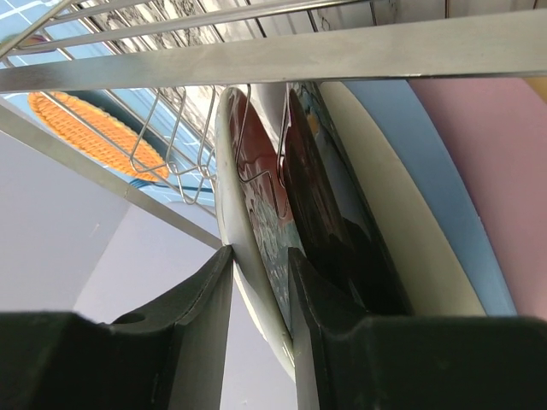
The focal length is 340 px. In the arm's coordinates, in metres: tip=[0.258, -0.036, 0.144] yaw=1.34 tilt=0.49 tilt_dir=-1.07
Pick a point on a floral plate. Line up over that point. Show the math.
Floral plate: at (256, 205)
Going straight down, the gripper lands at: (263, 247)
Error right in the picture ≈ -0.009 m
Error up in the picture ≈ 0.005 m
Picture right, in the arm's axes = (cos(yaw), sin(yaw)) = (cos(1.34), sin(1.34)) = (0.229, 0.973)
Picture up, in the arm's axes = (-sin(yaw), cos(yaw)) = (-0.973, 0.229)
Move = error right × picture right + error up × picture up = -0.009 × (0.229, 0.973) + 0.005 × (-0.973, 0.229) = (-0.007, -0.008) m
Goal = tip + move = (0.258, -0.036) + (-0.007, -0.008) = (0.251, -0.044) m
Distance to move = √((-0.007)² + (-0.008)²) = 0.011 m
Lined up before moving (within 0.02 m)? 0.011 < 0.02, so yes
